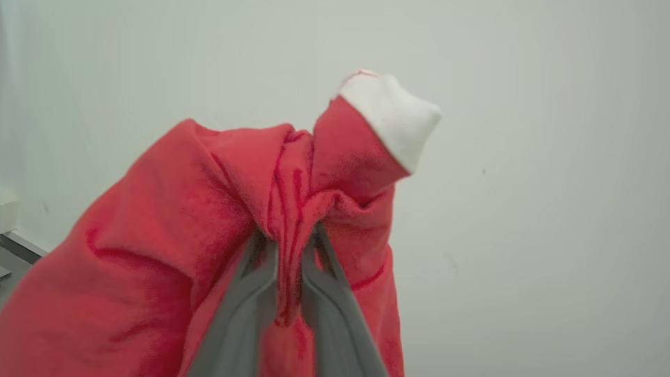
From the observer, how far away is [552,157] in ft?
1.770

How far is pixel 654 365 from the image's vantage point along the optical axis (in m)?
0.566

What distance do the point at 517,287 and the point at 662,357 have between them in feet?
0.829

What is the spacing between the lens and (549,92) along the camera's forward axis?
525mm

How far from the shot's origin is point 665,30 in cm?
48.4

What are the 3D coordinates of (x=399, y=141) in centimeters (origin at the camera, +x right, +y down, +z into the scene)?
(1.5, -1.1, 8.2)

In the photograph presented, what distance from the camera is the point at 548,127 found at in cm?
53.3

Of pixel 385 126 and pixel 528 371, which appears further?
pixel 528 371

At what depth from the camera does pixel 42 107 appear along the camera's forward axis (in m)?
0.708

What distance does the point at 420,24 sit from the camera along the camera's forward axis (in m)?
0.540

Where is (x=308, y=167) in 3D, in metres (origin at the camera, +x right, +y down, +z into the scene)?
(-0.008, -0.006, 0.093)

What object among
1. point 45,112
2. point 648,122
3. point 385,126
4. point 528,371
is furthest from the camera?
point 45,112

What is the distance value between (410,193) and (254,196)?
52.6cm

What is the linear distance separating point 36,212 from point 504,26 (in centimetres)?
107.3

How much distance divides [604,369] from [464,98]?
508mm

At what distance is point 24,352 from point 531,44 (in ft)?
2.036

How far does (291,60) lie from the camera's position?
586 mm

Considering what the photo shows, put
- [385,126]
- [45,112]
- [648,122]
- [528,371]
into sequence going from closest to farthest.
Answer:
[385,126] → [648,122] → [528,371] → [45,112]

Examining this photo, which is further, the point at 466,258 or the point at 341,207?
the point at 466,258

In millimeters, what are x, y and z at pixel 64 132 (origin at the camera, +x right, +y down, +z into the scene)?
(-617, -130, 708)

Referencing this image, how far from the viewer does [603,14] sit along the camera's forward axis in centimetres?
49.4

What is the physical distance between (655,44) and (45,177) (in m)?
1.170
